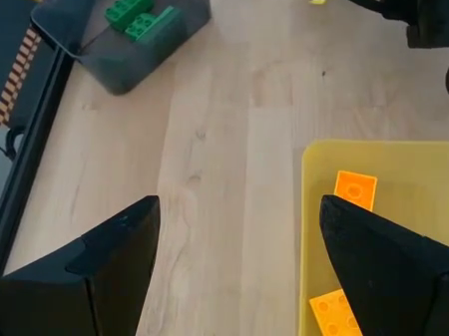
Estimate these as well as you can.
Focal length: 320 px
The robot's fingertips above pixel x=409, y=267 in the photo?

yes

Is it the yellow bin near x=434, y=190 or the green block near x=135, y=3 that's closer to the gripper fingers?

the yellow bin

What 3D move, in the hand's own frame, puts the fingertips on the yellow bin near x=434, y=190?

right 7.1 inches, down 2.5 inches, forward 5.9 inches

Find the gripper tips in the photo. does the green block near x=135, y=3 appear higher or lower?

higher

